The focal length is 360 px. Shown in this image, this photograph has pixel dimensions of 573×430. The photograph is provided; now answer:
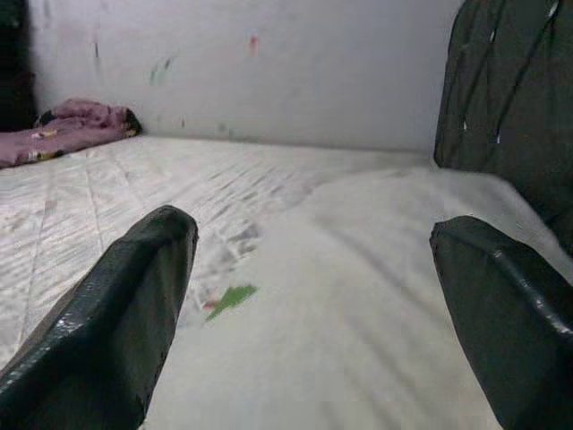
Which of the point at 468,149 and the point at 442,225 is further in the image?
the point at 468,149

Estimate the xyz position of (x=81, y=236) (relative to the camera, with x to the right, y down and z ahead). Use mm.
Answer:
(-381, 47, 671)

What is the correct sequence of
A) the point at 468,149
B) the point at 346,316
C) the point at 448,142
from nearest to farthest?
the point at 346,316 < the point at 468,149 < the point at 448,142

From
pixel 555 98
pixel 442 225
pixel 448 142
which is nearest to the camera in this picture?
pixel 442 225

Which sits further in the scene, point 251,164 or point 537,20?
point 251,164

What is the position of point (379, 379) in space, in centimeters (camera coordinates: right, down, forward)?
(4.4, 8.0, 17.4)

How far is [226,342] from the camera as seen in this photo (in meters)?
0.225

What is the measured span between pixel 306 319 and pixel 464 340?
0.454 ft

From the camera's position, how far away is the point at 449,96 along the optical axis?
1.123 meters

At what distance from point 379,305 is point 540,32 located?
50.7 cm

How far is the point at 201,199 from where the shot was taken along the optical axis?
87.2 cm

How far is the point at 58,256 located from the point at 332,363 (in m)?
0.577

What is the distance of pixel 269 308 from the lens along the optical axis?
233 mm

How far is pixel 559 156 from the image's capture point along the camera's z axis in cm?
40.6

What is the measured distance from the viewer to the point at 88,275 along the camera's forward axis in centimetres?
6.4

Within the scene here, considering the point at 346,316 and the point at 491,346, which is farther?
the point at 346,316

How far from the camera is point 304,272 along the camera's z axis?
257 mm

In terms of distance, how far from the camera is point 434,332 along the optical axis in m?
0.189

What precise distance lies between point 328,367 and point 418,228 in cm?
15.2

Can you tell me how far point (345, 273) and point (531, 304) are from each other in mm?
186

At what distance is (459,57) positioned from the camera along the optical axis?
1023mm

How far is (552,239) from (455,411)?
25.8 centimetres

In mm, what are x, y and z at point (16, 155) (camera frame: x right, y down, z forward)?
(-880, -183, 1181)
